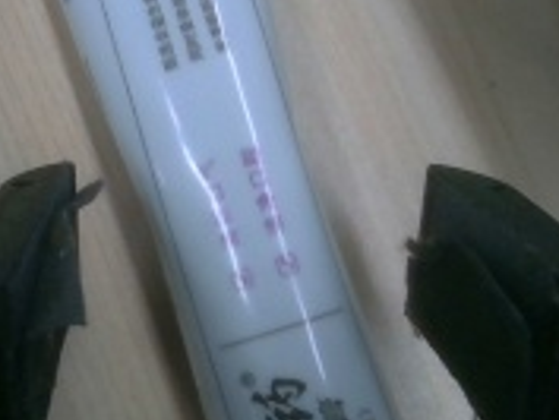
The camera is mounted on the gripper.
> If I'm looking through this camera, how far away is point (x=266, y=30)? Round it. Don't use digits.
Eleven centimetres
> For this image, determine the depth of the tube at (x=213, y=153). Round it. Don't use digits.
Ten centimetres
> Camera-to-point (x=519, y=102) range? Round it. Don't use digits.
Fourteen centimetres
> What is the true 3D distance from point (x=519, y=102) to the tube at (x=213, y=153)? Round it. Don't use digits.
Seven centimetres
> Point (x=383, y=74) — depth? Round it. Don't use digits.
Fourteen centimetres
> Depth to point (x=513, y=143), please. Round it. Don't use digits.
Fourteen centimetres
